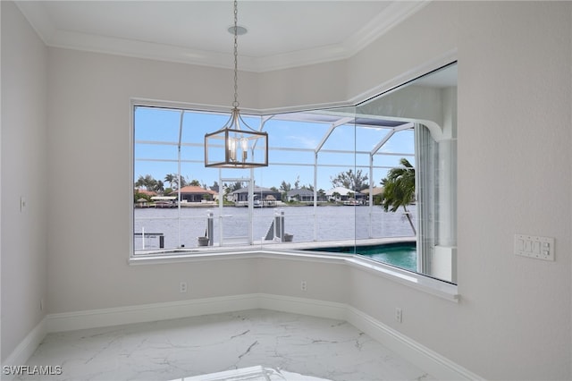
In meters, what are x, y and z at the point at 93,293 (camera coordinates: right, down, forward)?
(-1.93, 1.03, 3.52)

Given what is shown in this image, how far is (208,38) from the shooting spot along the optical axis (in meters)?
3.51

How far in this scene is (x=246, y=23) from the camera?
3205 mm

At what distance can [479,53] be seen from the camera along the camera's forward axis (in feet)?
7.28

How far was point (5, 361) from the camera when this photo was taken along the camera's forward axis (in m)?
2.45

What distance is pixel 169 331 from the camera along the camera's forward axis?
3.42 metres

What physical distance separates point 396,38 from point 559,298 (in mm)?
2250

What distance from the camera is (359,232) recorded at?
3.68 m

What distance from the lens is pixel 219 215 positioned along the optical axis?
4.20m

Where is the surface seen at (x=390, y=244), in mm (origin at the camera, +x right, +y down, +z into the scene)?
(963, 500, 3256)

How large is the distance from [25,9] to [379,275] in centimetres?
364

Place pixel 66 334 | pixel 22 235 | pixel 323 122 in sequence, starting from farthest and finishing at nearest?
1. pixel 323 122
2. pixel 66 334
3. pixel 22 235

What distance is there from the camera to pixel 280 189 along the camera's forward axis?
4.23 meters

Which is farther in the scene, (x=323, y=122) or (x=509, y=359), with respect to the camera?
(x=323, y=122)

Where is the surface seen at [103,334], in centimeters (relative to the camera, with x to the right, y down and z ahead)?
(-174, 136, 334)

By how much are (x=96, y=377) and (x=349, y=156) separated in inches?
119

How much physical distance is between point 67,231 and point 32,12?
193cm

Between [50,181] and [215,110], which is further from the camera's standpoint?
[215,110]

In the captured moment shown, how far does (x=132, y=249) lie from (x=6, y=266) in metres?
1.32

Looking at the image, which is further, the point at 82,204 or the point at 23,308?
the point at 82,204

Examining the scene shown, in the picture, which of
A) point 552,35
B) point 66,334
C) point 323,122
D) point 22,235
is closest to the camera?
point 552,35

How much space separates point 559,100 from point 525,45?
0.39 m

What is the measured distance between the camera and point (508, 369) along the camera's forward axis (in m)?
2.03
